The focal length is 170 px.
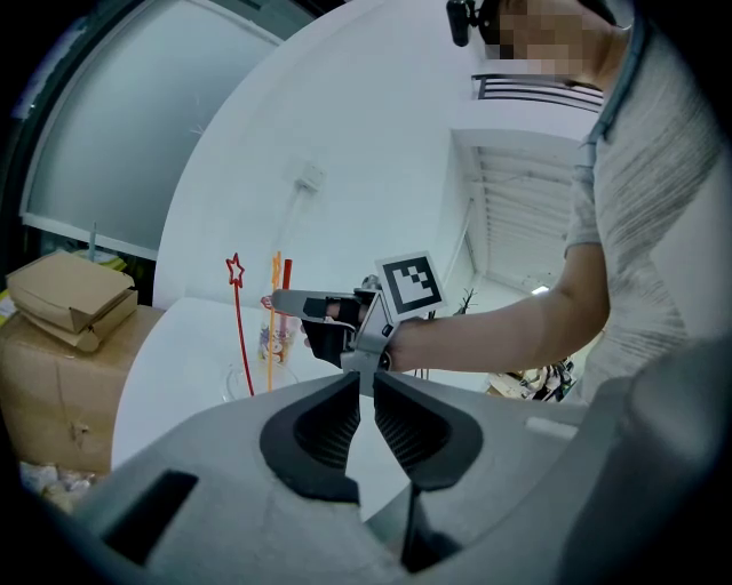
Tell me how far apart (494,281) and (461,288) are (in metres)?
1.391

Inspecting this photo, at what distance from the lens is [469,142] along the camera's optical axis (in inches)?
42.91

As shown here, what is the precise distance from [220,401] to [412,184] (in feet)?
4.148

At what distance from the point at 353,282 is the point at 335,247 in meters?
0.238

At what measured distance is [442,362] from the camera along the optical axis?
167 millimetres

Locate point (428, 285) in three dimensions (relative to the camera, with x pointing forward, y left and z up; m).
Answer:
(0.170, -0.063, 0.004)

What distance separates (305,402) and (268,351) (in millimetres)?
264

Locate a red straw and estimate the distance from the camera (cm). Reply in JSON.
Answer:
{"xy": [286, 274], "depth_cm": 28.2}

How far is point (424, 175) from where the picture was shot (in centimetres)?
103.8

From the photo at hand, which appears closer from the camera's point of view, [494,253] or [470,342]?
[470,342]

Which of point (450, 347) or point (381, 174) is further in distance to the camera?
point (381, 174)

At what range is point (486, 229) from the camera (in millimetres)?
2760

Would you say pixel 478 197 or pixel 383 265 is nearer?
pixel 383 265

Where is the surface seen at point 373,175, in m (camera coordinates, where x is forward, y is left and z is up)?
(0.742, -0.034, 0.550)

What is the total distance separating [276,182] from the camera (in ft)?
1.554

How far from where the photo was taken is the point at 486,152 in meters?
1.318

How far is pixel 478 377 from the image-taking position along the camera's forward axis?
63.7cm

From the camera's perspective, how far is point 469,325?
0.164m
